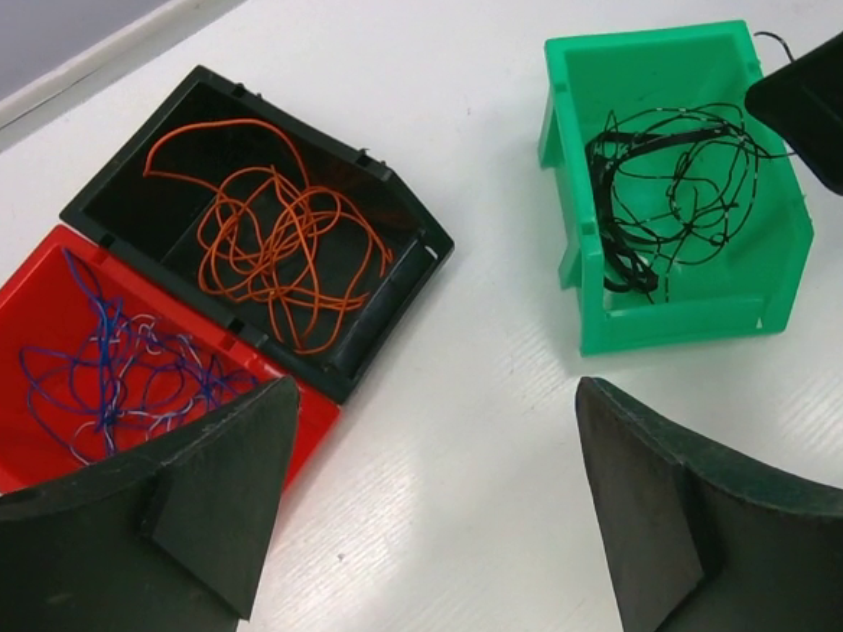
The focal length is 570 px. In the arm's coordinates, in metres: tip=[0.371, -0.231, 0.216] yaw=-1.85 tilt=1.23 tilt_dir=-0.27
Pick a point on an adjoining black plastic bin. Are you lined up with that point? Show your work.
Adjoining black plastic bin: pixel (142, 217)
Going straight down, the gripper lands at: (465, 463)
Gap right in the image ~ -0.190 m
Gap up in the image ~ 0.141 m
Image right, in the arm's axes = (cos(yaw), sin(yaw)) = (cos(-1.85), sin(-1.85)) = (-0.276, -0.961)
Image up, in the arm's axes = (-sin(yaw), cos(yaw)) = (0.961, -0.276)
Move = gap right * image right + gap up * image up = -0.190 * (-0.276, -0.961) + 0.141 * (0.961, -0.276) = (0.188, 0.144) m
Goal = tip + move = (0.371, -0.231) + (0.188, 0.144) = (0.559, -0.087) m
Length of the move = sqrt(0.188**2 + 0.144**2) = 0.237 m
Lined up (within 0.02 m)? 0.237 >= 0.02, so no
